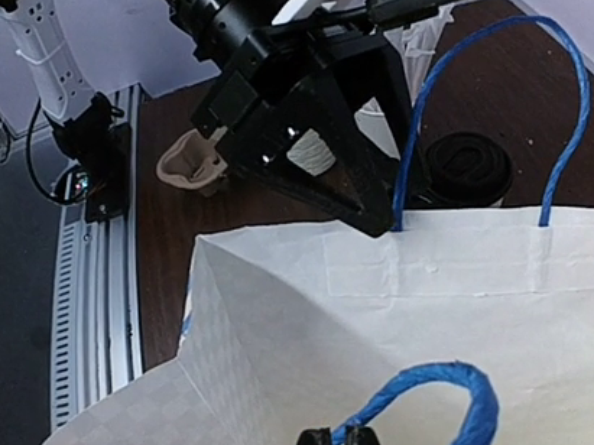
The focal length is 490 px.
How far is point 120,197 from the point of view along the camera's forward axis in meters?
0.67

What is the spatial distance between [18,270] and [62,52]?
1.061 ft

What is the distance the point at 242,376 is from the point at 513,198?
40.4cm

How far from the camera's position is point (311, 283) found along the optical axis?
10.52 inches

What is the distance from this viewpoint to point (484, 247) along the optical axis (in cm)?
23.3

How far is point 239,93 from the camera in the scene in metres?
0.20

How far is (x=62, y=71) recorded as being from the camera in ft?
1.72

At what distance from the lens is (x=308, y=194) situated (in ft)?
0.75

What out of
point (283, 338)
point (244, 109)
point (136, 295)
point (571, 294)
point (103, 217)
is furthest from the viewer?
point (103, 217)

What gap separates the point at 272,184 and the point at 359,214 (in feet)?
0.14

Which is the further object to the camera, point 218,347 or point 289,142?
point 218,347

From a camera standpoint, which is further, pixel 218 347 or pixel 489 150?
pixel 489 150

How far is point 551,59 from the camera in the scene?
66.2 cm

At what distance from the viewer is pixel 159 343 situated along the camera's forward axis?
1.717 ft

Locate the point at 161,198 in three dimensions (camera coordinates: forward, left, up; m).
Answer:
(0.658, 0.187, 0.031)

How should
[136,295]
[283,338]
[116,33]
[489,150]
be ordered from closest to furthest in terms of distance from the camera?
1. [283,338]
2. [489,150]
3. [136,295]
4. [116,33]

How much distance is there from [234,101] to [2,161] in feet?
2.65

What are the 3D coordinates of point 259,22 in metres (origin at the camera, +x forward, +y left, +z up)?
(0.220, 0.019, 0.095)

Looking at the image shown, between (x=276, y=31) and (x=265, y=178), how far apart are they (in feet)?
0.23

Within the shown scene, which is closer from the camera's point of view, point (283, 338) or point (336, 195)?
point (336, 195)

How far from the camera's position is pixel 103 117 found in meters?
0.63

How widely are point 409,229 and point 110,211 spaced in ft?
1.71

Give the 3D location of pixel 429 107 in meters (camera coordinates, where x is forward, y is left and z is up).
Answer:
(0.650, -0.184, 0.159)
